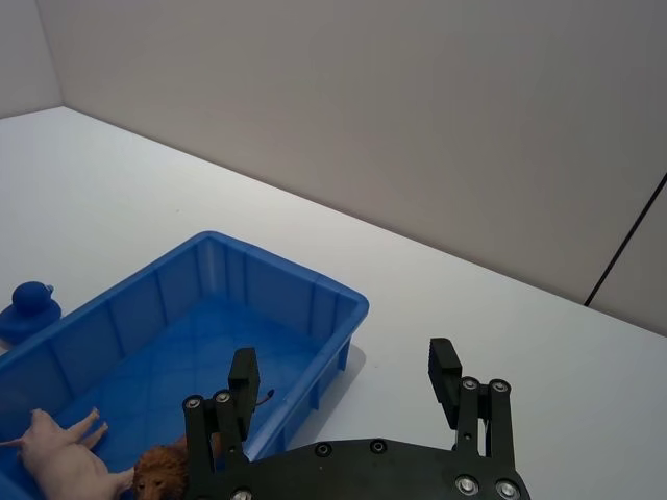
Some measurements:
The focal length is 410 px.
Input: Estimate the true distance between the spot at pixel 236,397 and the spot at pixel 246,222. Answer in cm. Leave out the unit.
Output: 40.9
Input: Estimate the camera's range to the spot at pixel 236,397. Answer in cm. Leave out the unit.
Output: 14.8
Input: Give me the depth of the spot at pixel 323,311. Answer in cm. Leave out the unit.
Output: 36.2
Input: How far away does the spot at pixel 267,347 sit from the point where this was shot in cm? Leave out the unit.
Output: 37.3
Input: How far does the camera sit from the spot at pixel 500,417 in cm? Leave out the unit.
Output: 13.9
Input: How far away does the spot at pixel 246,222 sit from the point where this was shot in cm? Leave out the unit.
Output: 53.9
